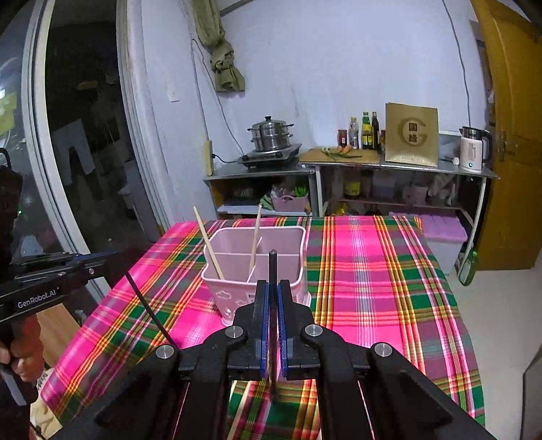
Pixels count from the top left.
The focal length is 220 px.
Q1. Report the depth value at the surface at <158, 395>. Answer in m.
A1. 0.043

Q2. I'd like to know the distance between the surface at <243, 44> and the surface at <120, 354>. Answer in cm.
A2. 190.7

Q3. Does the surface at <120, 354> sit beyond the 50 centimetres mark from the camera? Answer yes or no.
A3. no

